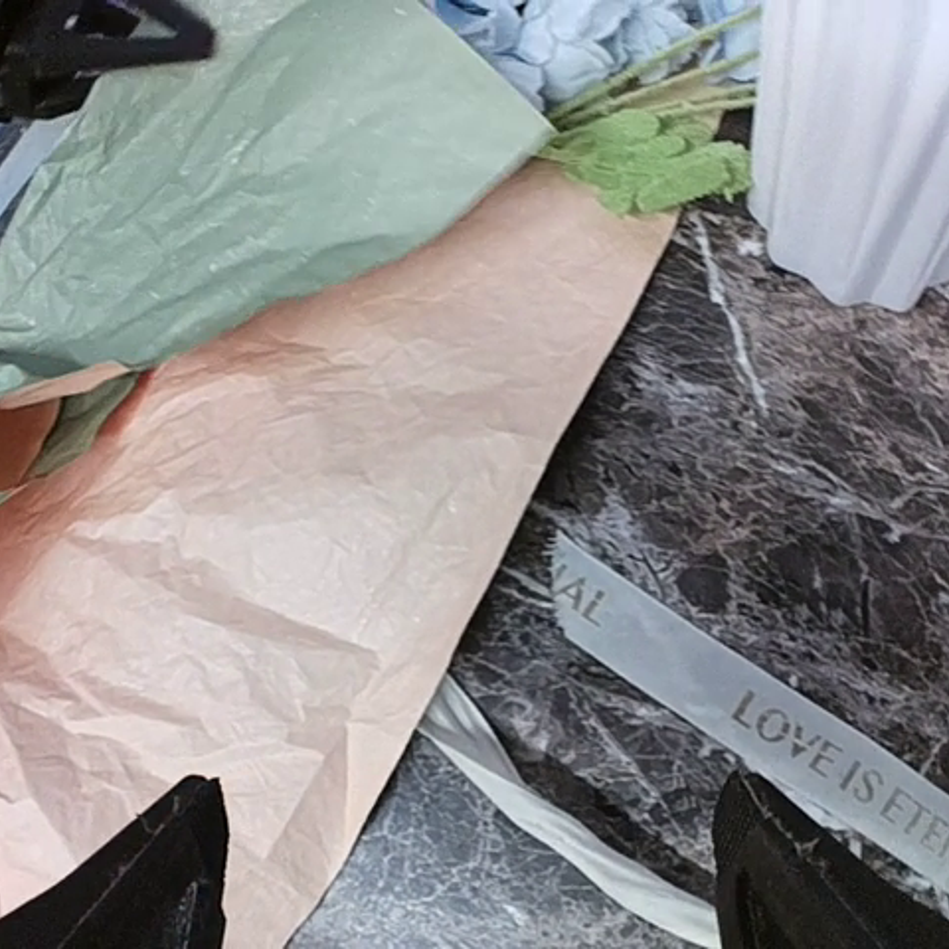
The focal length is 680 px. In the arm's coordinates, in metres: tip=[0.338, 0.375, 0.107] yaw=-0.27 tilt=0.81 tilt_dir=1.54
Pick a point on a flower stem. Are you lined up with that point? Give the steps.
Flower stem: at (602, 89)
Where the gripper would land if lowered straight down: (552, 764)
Error right in the image ≈ 0.035 m
Error up in the image ≈ 0.227 m
Image right, in the arm's axes = (cos(yaw), sin(yaw)) = (cos(-0.27), sin(-0.27)) = (0.964, -0.267)
Image up, in the arm's axes = (-sin(yaw), cos(yaw)) = (0.267, 0.964)
Move = error right · image right + error up · image up = 0.035 · (0.964, -0.267) + 0.227 · (0.267, 0.964) = (0.094, 0.209) m
Goal = tip + move = (0.338, 0.375) + (0.094, 0.209) = (0.432, 0.584) m
Length of the move = √(0.094² + 0.209²) = 0.229 m
Lined up (within 0.02 m)? 0.229 ≥ 0.02, so no
